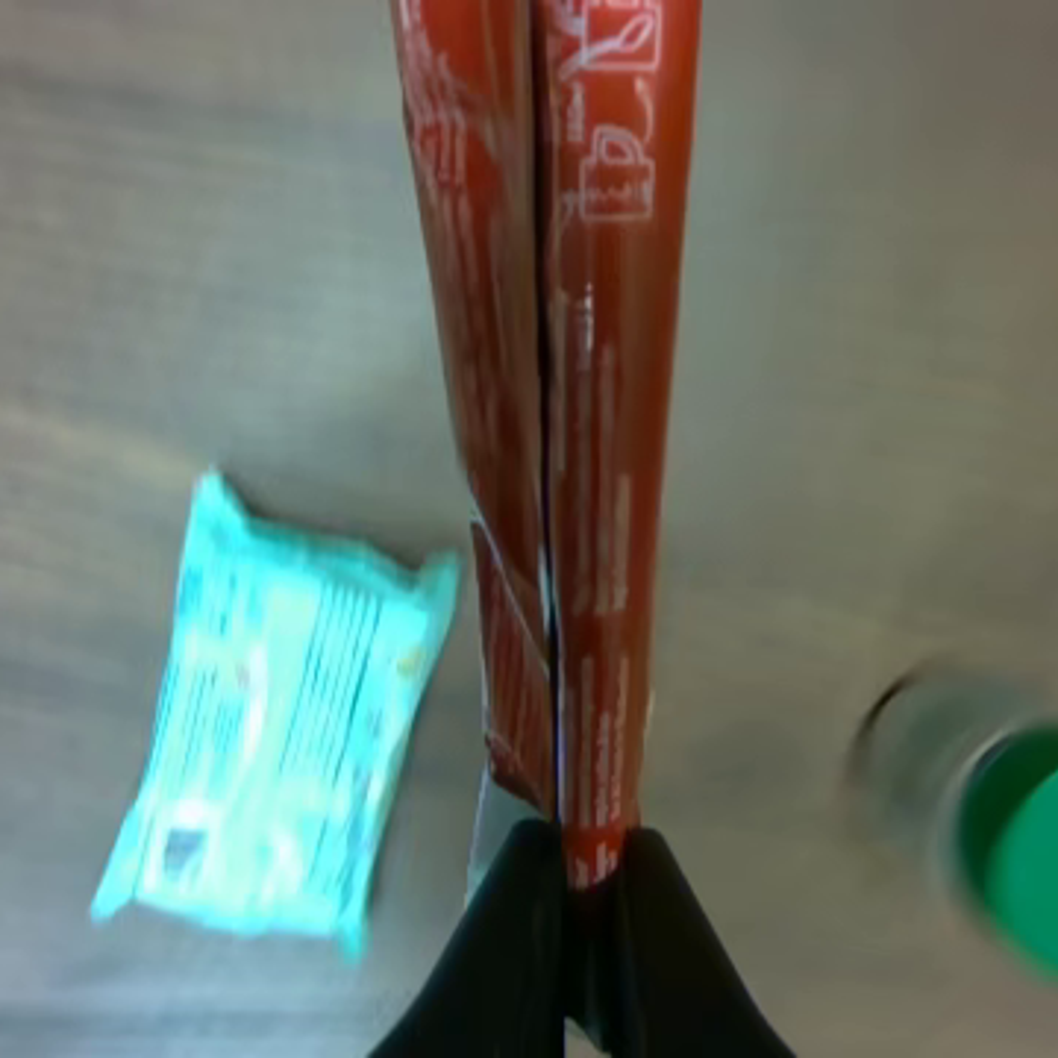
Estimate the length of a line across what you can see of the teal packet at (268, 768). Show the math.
Real size ≈ 12.3 cm
Edge pixels: (228, 930), (327, 540)
Size in pixels = sqrt((327 - 228)^2 + (930 - 540)^2) = 402 px
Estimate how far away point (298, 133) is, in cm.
27.5
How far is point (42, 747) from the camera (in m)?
0.282
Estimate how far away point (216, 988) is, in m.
0.299
